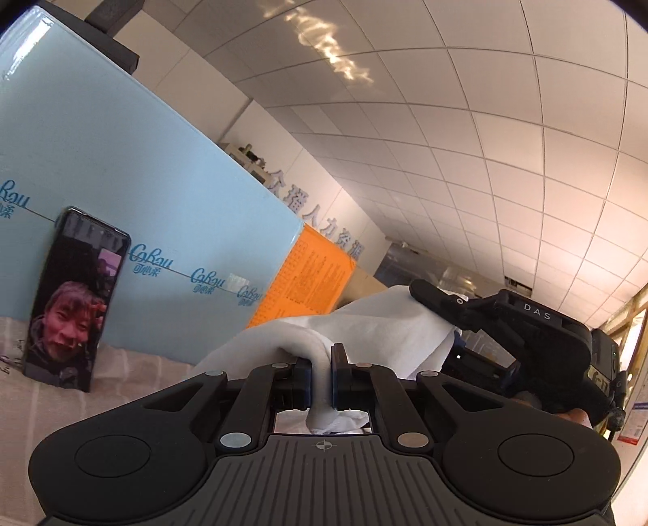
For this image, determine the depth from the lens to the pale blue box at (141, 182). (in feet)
Roughly 0.8 feet.
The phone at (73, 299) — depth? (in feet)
Roughly 0.6 feet.
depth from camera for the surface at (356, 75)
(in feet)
Roughly 7.3 feet.
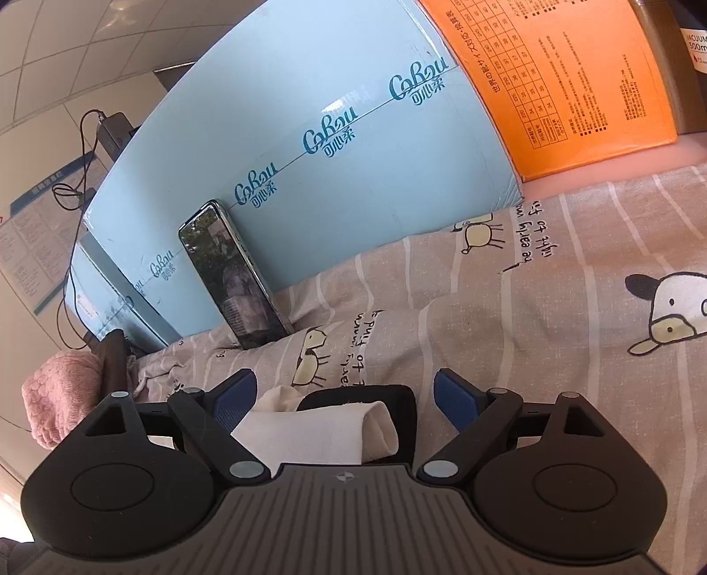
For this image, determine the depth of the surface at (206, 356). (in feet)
Roughly 1.2 feet.
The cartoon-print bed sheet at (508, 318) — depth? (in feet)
Roughly 0.5 feet.
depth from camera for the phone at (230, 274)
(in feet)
Roughly 1.0 feet.
